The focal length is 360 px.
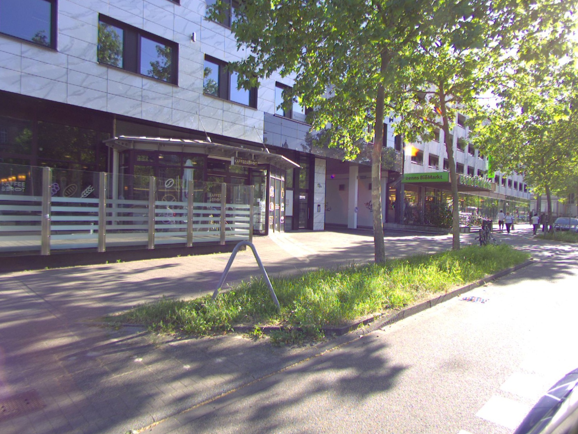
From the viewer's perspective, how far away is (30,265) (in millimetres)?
7333

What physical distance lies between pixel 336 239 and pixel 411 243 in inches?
122

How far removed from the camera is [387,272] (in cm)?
716

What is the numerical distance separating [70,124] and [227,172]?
19.9 ft

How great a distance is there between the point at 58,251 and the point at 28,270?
71 centimetres

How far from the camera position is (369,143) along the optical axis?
23905mm

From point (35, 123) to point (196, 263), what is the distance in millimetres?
7562

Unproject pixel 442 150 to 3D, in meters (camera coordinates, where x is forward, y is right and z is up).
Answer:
(39.63, 16.18, 6.78)

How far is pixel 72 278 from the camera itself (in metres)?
6.55

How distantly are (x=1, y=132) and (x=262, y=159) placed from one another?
9.27 meters

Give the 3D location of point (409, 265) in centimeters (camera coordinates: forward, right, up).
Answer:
(787, 251, -98)

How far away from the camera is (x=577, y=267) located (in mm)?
11110

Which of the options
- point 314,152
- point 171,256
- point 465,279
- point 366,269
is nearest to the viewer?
point 366,269

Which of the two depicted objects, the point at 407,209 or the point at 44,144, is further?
the point at 407,209

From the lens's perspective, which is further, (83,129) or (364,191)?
(364,191)

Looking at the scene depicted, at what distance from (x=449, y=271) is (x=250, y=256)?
496 cm

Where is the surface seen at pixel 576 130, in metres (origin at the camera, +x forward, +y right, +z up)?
(23.35, 17.39, 5.09)

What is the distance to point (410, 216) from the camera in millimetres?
27344

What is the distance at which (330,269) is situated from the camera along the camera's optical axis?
795 centimetres

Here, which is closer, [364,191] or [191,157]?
[191,157]

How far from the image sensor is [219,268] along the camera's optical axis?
8246 mm

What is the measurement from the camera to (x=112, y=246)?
857 centimetres

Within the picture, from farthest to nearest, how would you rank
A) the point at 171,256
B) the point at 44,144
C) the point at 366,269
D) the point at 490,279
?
the point at 44,144, the point at 171,256, the point at 490,279, the point at 366,269
